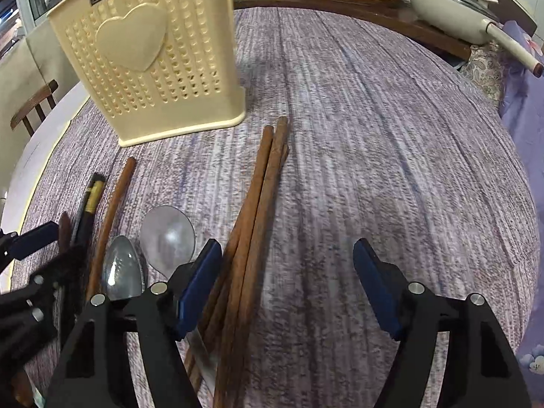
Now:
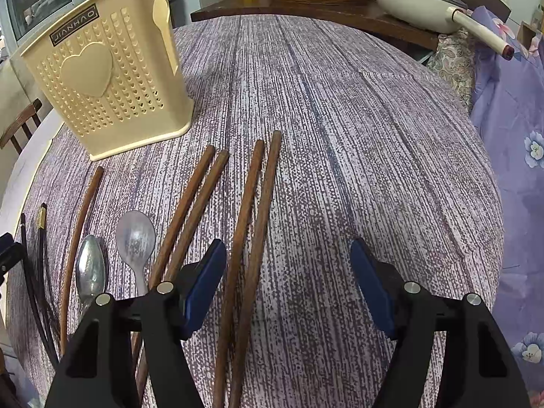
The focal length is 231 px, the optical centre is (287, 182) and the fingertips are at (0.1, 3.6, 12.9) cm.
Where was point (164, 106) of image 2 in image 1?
[222, 90]
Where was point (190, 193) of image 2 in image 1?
[253, 192]
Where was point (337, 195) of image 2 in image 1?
[414, 203]
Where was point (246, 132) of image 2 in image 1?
[313, 128]
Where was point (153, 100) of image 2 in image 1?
[209, 81]
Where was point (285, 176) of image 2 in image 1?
[361, 180]
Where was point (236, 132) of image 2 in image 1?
[302, 127]
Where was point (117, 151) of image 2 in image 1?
[154, 138]
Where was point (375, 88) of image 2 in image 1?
[430, 95]
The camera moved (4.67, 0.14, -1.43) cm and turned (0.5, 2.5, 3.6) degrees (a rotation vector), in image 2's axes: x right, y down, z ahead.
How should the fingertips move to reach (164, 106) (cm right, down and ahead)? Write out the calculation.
In image 1: (222, 90)
Lens distortion: too large to triangulate
Depth ≈ 17.3 cm
Right of the camera ≈ -10.7 cm
Down from the camera ≈ -6.6 cm
From the fingertips = (right, down, depth) - fingertips = (-10.7, -6.6, 17.3) - (0.1, 3.6, 12.9) = (-10.8, -10.2, 4.4) cm
If I closed now, would that point be between the fingertips? no
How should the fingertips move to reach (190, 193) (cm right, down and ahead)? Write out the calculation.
In image 1: (253, 192)
Lens distortion: too large to triangulate
Depth ≈ 16.1 cm
Right of the camera ≈ -7.2 cm
Down from the camera ≈ 0.8 cm
From the fingertips = (right, down, depth) - fingertips = (-7.2, 0.8, 16.1) - (0.1, 3.6, 12.9) = (-7.3, -2.8, 3.2) cm
If I closed now, would that point be between the fingertips? no
